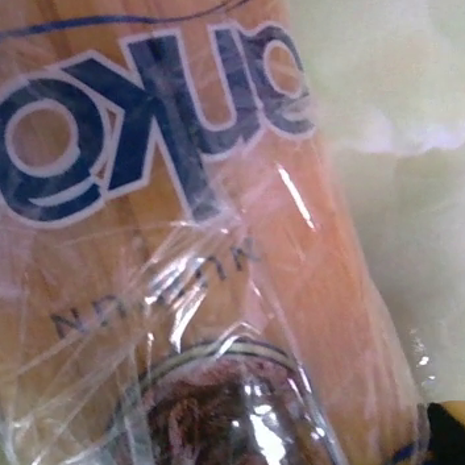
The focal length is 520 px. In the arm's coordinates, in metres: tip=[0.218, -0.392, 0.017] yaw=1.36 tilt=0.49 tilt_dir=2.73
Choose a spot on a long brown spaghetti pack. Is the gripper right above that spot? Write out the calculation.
Long brown spaghetti pack: pixel (82, 87)
Where the gripper would land: (179, 393)
Gap right in the image ≈ -0.015 m
Gap up in the image ≈ 0.048 m
Image right, in the arm's axes = (cos(yaw), sin(yaw)) = (cos(1.36), sin(1.36)) = (0.209, 0.978)
Image up, in the arm's axes = (-sin(yaw), cos(yaw)) = (-0.978, 0.209)
Move = gap right · image right + gap up · image up = -0.015 · (0.209, 0.978) + 0.048 · (-0.978, 0.209) = (-0.050, -0.005) m
Goal = tip + move = (0.218, -0.392) + (-0.050, -0.005) = (0.168, -0.397) m
Length of the move = √((-0.050)² + (-0.005)²) = 0.050 m
Lined up (within 0.02 m)? 0.050 ≥ 0.02, so no
